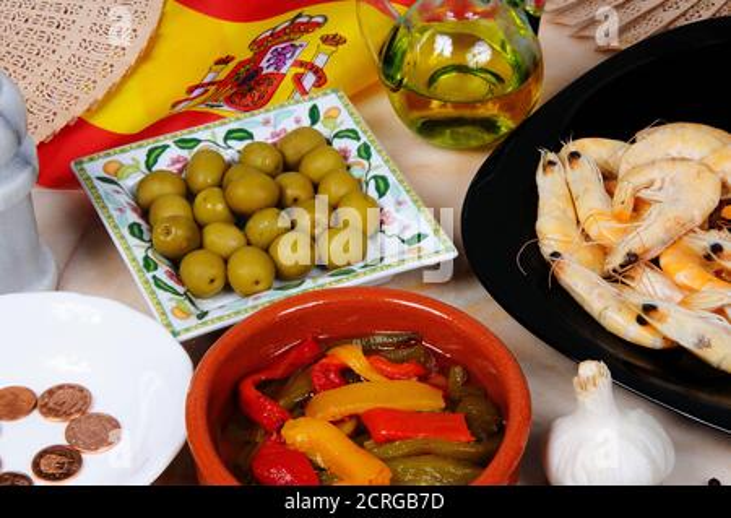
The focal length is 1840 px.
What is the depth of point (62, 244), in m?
0.828
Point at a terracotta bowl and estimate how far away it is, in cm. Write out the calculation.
Position in the image: (351, 323)
Edge pixels: (198, 366), (517, 362)
Apparent size = sqrt((517 - 198)**2 + (366 - 362)**2) = 319 px
Actual size ~ 12.0 cm
Distance from the camera = focal length * actual size / apparent size = 1840 * 12.0 / 319 = 69.2 cm
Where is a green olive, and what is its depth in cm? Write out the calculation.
Position in the image: (252, 194)
Edge pixels: (226, 200), (278, 185)
Apparent size = sqrt((278 - 226)**2 + (200 - 185)**2) = 54 px
Actual size ~ 2.3 cm
Distance from the camera = focal length * actual size / apparent size = 1840 * 2.3 / 54 = 78.4 cm
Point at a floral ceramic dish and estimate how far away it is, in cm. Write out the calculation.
Position in the image: (228, 137)
Edge pixels: (101, 215), (419, 202)
Apparent size = sqrt((419 - 101)**2 + (215 - 202)**2) = 318 px
Actual size ~ 13.9 cm
Distance from the camera = focal length * actual size / apparent size = 1840 * 13.9 / 318 = 80.4 cm
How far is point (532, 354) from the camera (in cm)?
76.7
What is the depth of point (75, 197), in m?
0.857
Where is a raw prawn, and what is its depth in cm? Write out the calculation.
Position in the image: (561, 218)
Edge pixels: (541, 156), (592, 270)
Apparent size = sqrt((592 - 541)**2 + (270 - 156)**2) = 125 px
Actual size ~ 5.2 cm
Distance from the camera = focal length * actual size / apparent size = 1840 * 5.2 / 125 = 76.5 cm
